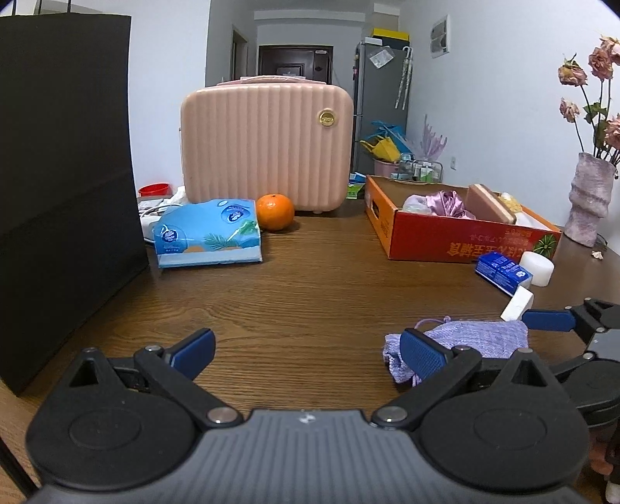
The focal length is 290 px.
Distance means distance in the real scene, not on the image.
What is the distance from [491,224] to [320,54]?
4.751 m

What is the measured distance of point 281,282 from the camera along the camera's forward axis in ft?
1.091

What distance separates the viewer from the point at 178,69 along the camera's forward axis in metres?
2.080

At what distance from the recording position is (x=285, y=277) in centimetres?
34.2

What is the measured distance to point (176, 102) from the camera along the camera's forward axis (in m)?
2.245

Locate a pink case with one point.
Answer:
[267,144]

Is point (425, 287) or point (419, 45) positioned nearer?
point (425, 287)

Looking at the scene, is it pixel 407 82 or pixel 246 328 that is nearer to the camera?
pixel 246 328

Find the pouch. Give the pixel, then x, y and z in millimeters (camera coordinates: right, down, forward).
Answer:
[481, 335], at (134, 59, 192)

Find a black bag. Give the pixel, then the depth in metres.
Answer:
(66,175), 0.190 metres

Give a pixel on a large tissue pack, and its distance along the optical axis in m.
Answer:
(209, 237), 0.330 m

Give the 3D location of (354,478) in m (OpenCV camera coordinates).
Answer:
(0.008, 0.038, 0.040)

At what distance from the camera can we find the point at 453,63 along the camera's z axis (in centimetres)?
154.8

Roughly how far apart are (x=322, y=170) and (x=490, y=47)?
1.571 metres

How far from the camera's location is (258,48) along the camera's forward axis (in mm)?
3746

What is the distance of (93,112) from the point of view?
202 mm

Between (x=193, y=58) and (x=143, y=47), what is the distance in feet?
2.064

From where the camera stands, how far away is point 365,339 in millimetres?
253

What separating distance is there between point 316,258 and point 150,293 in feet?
0.711

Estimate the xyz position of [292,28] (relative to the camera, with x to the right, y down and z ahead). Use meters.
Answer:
(-0.255, -3.681, 3.542)

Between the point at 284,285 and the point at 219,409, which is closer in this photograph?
the point at 219,409

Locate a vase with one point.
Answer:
(589,198)
